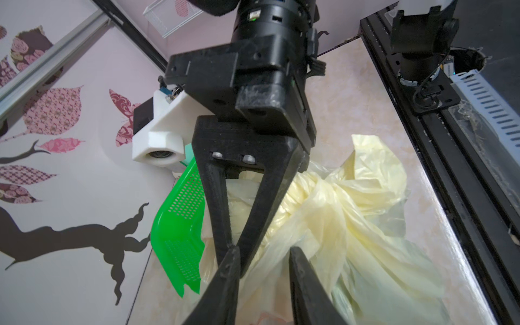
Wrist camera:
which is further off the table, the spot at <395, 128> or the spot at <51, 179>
The spot at <51, 179>.
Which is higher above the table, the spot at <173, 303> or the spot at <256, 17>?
The spot at <256, 17>.
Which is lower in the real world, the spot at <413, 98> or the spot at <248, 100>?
The spot at <413, 98>.
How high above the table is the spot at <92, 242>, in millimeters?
135 millimetres.
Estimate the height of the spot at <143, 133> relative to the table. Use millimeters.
327 millimetres.
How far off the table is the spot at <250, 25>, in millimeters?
339 millimetres.
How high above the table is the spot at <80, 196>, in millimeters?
209 millimetres.
